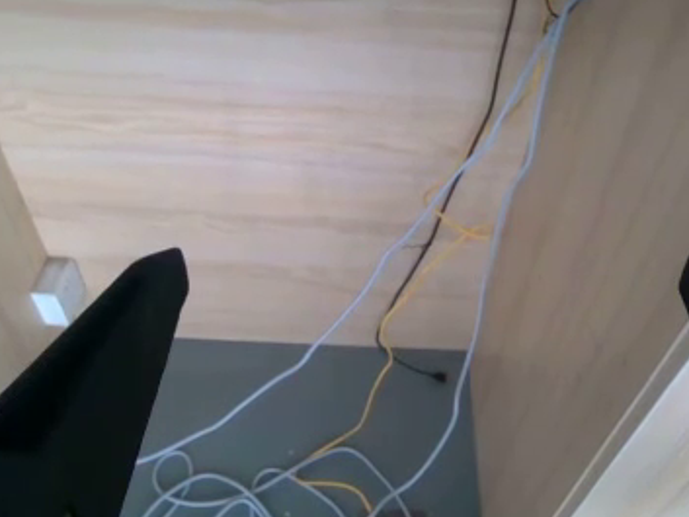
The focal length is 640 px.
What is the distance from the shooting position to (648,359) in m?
0.514

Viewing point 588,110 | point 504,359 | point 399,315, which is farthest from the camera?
point 399,315

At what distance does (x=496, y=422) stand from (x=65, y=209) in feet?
2.367

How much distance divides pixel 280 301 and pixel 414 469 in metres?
0.360

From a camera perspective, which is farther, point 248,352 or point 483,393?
point 248,352

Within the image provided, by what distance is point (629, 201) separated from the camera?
1.890ft

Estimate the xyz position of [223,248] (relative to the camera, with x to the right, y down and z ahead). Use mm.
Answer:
(-189, -12, 1078)

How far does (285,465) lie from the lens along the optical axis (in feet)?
3.504

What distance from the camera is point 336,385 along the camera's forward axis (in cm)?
116.0

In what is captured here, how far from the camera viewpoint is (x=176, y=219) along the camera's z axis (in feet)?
3.413

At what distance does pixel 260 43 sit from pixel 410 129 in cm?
21.8

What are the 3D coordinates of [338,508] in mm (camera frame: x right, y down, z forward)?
(-7, 392, 1027)

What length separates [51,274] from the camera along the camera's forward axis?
1.077 meters

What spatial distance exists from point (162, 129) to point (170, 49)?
0.392 feet

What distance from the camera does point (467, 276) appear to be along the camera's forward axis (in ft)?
3.523

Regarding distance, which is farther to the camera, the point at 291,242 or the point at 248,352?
the point at 248,352

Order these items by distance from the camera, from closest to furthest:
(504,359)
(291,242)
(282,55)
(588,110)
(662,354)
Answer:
(662,354) → (588,110) → (282,55) → (504,359) → (291,242)

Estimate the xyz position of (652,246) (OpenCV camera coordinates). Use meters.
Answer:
(0.249, -0.009, 0.524)

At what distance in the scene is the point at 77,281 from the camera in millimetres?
1115

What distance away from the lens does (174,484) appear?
3.459 ft

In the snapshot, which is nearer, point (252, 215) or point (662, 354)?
point (662, 354)

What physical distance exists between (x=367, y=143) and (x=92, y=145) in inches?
14.93

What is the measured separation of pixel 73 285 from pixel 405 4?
0.679m
